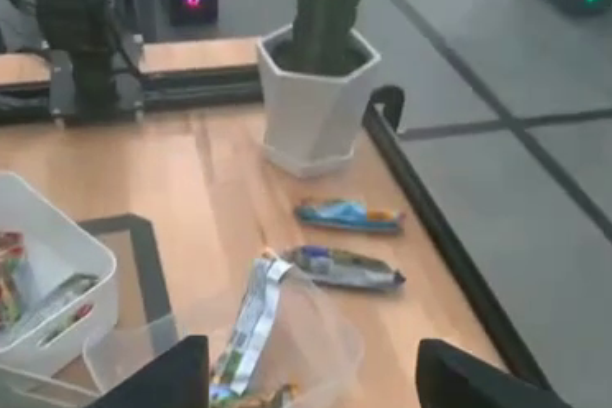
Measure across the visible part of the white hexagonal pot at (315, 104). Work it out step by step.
Physical span ≈ 12.0 cm
Edge pixels: (265, 101), (367, 101)
Span in pixels = 367 - 265 = 102 px
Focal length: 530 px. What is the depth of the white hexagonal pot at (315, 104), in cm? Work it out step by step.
Depth = focal length * physical span / span in pixels = 530 * 12.0 / 102 = 62.4 cm
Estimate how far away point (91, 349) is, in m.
0.500
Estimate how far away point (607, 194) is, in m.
2.011
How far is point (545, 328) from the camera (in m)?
1.596
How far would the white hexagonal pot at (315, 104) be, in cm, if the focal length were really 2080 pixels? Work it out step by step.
Depth = focal length * physical span / span in pixels = 2080 * 12.0 / 102 = 244.7 cm
